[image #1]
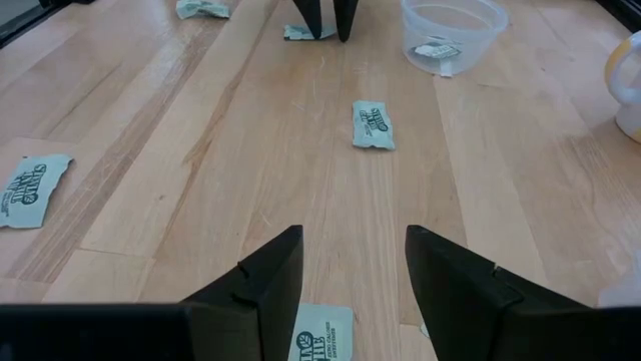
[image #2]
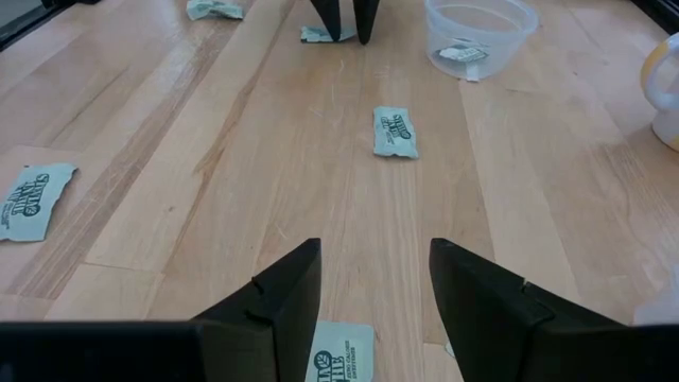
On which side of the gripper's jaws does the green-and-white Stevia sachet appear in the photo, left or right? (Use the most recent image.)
Left.
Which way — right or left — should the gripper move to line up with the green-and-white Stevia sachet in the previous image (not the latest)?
Left.
